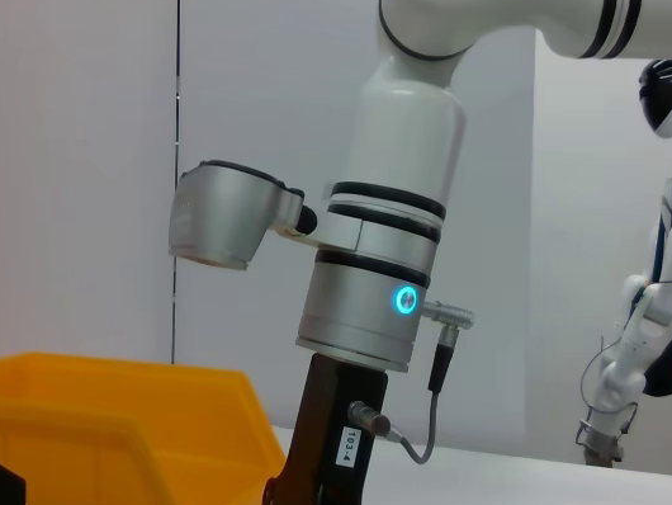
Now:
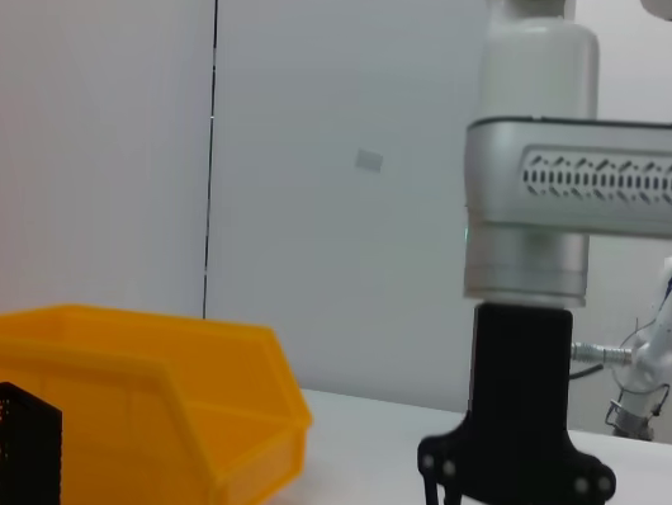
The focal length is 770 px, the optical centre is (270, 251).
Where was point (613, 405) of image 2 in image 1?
[582, 424]
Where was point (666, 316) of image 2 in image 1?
[631, 335]
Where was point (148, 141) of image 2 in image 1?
[112, 179]
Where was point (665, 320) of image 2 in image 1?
[630, 338]
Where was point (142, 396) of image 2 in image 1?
[111, 453]
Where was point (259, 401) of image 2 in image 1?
[233, 449]
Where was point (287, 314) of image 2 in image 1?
[258, 350]
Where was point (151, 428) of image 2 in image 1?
[121, 487]
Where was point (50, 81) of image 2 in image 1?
[8, 122]
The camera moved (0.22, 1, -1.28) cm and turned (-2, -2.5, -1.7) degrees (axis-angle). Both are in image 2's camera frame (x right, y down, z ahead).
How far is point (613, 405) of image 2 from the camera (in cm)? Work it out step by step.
Same point in image 1: (582, 424)
Lens distortion: small
Without the rotation = (582, 424) rotated by (2, 2.5, 1.7) degrees = (614, 409)
Shift in y = 409 - 405 = 4 px, too small to triangulate
Estimated depth ≈ 198.4 cm
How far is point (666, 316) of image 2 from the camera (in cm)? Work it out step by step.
Same point in image 1: (631, 335)
Lens distortion: small
Without the rotation = (631, 335) rotated by (2, 2.5, 1.7) degrees = (669, 321)
Shift in y = 321 - 316 = 5 px, too small to triangulate
Estimated depth ≈ 180.0 cm
